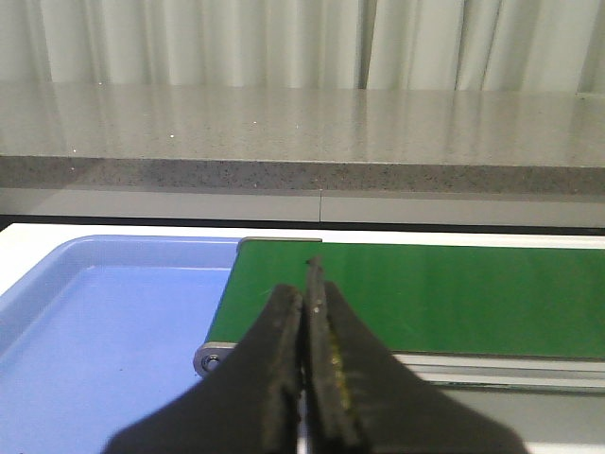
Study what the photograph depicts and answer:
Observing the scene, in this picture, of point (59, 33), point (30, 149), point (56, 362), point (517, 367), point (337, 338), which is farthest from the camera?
point (59, 33)

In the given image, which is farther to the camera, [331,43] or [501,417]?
[331,43]

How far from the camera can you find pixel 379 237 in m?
0.600

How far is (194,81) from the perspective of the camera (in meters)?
1.150

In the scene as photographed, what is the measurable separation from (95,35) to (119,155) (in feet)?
2.163

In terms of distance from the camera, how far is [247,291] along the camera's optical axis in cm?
36.9

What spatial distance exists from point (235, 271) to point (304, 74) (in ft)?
2.698

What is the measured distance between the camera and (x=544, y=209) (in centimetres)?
59.8

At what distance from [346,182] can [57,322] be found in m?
0.355

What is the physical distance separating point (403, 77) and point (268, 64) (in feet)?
1.077

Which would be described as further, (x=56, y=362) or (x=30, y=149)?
(x=30, y=149)

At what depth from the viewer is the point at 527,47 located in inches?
42.56

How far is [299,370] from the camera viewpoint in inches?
3.50

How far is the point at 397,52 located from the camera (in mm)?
1110

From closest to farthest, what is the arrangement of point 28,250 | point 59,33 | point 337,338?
point 337,338 < point 28,250 < point 59,33

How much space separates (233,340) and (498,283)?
21.8cm

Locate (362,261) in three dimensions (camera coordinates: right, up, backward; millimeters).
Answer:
(53, -50, -413)

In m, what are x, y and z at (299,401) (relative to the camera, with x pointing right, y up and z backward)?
(-0.001, -0.035, -0.083)

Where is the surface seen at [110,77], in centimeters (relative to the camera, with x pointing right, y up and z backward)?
(-48.2, 32.1, -116.4)

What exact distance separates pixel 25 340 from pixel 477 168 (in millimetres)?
516

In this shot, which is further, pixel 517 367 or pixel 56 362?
pixel 56 362

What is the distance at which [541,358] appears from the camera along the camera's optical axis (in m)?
0.300

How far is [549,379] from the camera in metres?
0.303
